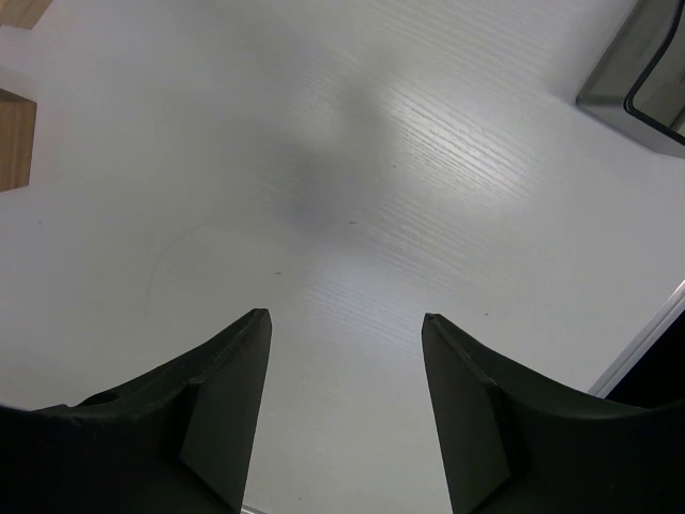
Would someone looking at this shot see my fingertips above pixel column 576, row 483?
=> yes
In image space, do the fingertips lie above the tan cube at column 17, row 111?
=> no
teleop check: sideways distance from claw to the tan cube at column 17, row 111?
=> 20.7 cm left
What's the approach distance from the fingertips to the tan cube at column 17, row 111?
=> 16.6 cm
